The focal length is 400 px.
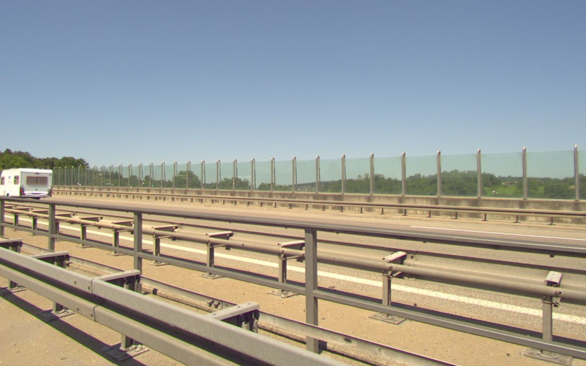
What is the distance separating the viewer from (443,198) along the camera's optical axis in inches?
892

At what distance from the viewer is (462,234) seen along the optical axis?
47.7 feet

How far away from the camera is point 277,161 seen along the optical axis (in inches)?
1188

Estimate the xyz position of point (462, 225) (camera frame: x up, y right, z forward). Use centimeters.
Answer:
(-190, 783, 1955)

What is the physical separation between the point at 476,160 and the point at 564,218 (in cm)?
453

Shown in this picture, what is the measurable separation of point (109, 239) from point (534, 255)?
10.3 m

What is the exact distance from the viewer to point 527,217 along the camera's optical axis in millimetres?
20399

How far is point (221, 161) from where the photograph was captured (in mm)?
33753

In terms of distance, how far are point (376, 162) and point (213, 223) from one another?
41.5ft

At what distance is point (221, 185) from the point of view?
3351 centimetres

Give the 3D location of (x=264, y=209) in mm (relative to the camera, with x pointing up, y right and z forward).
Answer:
(-1792, -2069, 28043)

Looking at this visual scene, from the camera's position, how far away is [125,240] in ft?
32.3

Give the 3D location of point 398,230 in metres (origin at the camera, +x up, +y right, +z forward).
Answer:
(-1.72, 3.87, 15.37)

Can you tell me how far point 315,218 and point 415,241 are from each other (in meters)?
10.0

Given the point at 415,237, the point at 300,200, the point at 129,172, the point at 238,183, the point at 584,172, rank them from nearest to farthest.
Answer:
the point at 415,237, the point at 584,172, the point at 300,200, the point at 238,183, the point at 129,172

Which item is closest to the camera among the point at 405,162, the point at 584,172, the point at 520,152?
the point at 584,172

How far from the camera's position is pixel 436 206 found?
855 inches

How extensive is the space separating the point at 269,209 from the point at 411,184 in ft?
31.5

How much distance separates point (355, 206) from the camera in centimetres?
2451

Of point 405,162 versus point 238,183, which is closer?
point 405,162

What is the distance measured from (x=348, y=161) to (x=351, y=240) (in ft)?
50.6

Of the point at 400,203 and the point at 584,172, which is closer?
the point at 584,172

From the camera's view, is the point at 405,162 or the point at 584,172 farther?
the point at 405,162
